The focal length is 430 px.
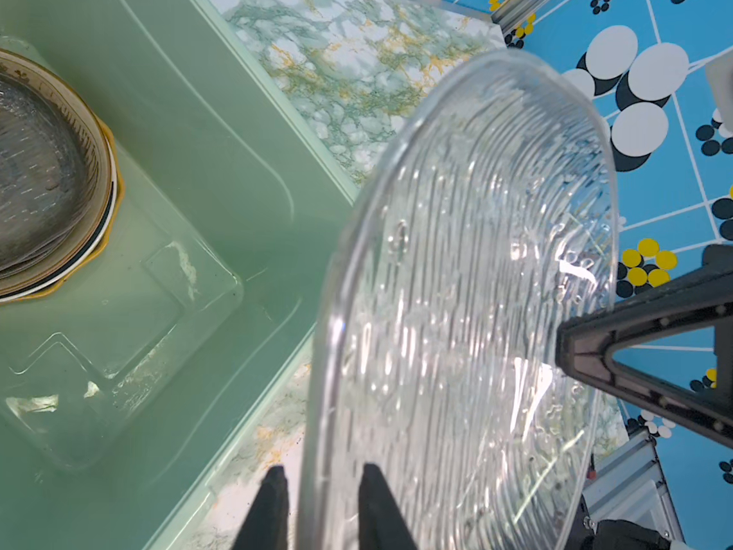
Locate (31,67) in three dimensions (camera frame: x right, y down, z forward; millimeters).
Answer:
(-256, -149, 292)

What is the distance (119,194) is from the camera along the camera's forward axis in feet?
1.150

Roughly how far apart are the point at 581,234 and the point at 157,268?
1.111 ft

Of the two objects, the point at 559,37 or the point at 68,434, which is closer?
the point at 68,434

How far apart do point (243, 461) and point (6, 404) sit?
7.75 inches

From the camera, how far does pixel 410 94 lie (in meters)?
0.641

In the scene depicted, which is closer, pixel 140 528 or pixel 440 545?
pixel 440 545

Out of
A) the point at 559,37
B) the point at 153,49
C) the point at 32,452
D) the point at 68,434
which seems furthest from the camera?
the point at 559,37

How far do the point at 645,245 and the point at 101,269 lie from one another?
778mm

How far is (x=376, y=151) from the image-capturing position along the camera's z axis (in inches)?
22.66

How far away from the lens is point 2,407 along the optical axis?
295mm

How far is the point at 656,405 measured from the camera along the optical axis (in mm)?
173

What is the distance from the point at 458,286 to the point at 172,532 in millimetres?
159

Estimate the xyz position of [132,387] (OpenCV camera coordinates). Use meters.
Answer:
(-0.199, 0.089, 0.351)

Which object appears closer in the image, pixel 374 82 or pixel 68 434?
pixel 68 434

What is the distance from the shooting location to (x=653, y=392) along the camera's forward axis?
17.4cm

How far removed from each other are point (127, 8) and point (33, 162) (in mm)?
131

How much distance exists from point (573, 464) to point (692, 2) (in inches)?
29.02

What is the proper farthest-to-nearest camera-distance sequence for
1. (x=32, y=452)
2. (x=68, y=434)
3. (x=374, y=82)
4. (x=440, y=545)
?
(x=374, y=82) → (x=68, y=434) → (x=32, y=452) → (x=440, y=545)

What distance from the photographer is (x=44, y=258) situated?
286 mm

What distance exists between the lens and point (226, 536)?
378mm

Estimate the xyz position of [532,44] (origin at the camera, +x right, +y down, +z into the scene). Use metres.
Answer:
(0.313, -0.417, 0.848)

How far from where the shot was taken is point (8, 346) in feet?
0.997
